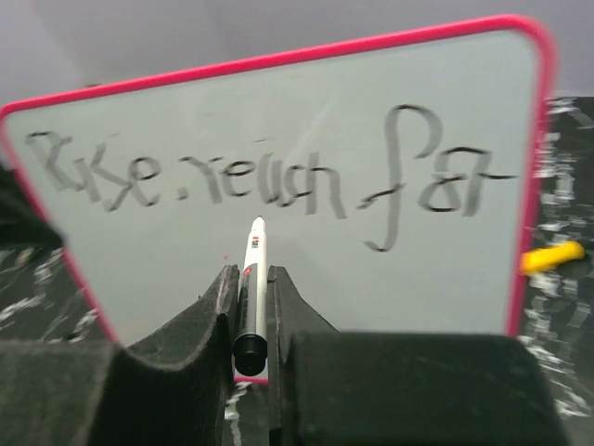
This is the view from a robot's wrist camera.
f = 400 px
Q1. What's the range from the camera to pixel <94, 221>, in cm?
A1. 30.4 cm.

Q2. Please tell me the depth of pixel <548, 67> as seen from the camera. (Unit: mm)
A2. 195 mm.

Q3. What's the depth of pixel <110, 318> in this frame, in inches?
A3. 14.3 in.

